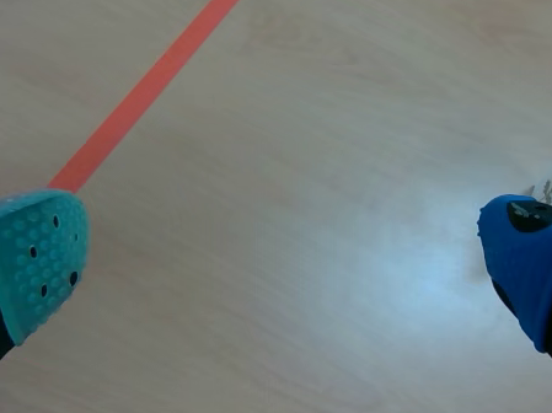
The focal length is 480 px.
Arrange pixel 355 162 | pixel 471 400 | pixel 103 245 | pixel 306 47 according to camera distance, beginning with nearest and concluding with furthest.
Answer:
pixel 471 400, pixel 103 245, pixel 355 162, pixel 306 47

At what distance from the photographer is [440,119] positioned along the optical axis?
379 millimetres

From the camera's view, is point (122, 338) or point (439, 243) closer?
point (122, 338)

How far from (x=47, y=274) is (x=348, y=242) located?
25.1cm

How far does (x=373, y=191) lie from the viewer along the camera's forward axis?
1.154ft

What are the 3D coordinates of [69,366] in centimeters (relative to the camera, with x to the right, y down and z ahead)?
(-12.2, 9.6, 30.0)

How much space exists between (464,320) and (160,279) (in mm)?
203

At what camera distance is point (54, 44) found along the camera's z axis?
1.331ft

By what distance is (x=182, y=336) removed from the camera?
0.308 meters

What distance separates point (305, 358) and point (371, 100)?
0.686ft

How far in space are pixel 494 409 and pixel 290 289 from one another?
15.0cm

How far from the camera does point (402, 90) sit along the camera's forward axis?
0.391 m

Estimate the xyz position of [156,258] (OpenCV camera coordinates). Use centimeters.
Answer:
(-7.8, 3.5, 33.0)

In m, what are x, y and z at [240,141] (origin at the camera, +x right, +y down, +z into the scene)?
(-0.026, -0.049, 0.369)

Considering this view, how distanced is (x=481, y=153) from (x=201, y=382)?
265 millimetres

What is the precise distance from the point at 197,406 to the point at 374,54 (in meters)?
0.305

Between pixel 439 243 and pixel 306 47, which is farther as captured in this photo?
pixel 306 47

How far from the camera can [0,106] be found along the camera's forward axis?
1.243ft

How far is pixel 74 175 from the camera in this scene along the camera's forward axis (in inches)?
13.97

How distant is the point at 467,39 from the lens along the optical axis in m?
0.417

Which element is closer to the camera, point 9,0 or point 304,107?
point 304,107

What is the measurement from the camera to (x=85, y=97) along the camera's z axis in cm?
38.4

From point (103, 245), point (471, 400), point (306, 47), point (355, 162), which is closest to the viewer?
point (471, 400)
